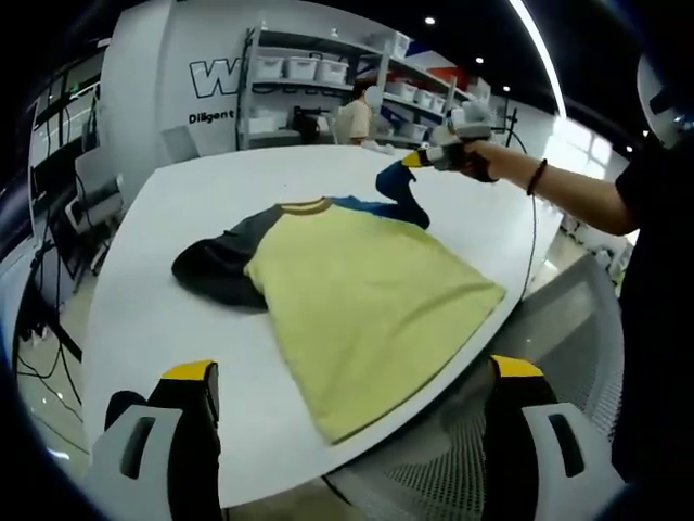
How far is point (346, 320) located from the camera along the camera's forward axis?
10.65 inches

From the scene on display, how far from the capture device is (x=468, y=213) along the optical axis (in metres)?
0.648

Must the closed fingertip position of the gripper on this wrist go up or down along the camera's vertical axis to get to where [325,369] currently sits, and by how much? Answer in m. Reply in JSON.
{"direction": "down", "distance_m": 0.060}

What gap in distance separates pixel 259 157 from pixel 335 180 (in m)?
0.421

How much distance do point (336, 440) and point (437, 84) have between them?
4.215 metres

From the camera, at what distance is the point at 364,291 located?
315mm

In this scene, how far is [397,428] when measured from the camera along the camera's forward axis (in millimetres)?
174

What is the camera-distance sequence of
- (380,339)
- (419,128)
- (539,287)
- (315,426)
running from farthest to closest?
(419,128), (539,287), (380,339), (315,426)

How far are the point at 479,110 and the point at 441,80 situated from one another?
3.593 metres

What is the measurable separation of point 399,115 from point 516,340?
3.929 meters

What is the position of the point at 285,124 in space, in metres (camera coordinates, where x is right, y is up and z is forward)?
(-0.740, 1.524, 2.172)

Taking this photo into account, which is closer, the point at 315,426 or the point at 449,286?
the point at 315,426

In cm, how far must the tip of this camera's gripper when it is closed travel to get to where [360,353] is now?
12.4

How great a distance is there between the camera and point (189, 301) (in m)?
0.250

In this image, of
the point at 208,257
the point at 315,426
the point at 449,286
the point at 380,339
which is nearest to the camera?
the point at 315,426

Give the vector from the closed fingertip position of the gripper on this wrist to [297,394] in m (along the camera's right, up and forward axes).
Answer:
(-0.050, -0.077, 0.066)

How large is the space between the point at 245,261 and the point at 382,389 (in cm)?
25.4

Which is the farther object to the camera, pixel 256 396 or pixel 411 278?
pixel 411 278

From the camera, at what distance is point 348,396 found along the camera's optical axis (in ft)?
0.643

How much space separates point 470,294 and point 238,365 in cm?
34.4

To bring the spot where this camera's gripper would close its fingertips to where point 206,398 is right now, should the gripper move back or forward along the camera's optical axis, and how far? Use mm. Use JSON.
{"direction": "back", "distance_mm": 58}

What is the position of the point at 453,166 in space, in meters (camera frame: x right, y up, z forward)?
(0.182, 0.169, 0.360)

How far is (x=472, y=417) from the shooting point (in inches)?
7.11

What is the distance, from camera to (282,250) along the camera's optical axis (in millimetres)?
359

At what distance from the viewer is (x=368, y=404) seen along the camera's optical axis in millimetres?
191

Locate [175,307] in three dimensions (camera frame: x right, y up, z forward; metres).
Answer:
(-0.235, -0.062, 0.235)

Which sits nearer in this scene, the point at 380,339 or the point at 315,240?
the point at 380,339
